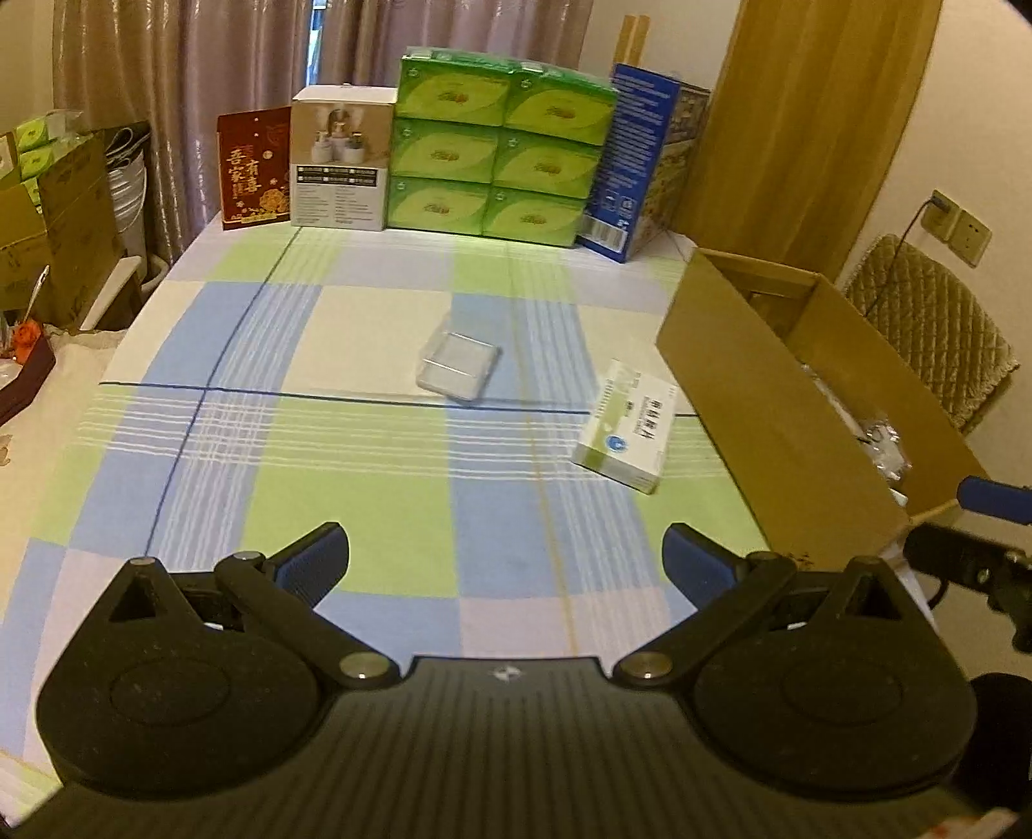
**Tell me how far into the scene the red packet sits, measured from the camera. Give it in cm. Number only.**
46.5

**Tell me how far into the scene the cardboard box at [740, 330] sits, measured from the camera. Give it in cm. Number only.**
37.9

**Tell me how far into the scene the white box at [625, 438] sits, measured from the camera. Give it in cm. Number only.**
37.9

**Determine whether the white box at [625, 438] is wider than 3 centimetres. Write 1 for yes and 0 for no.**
1

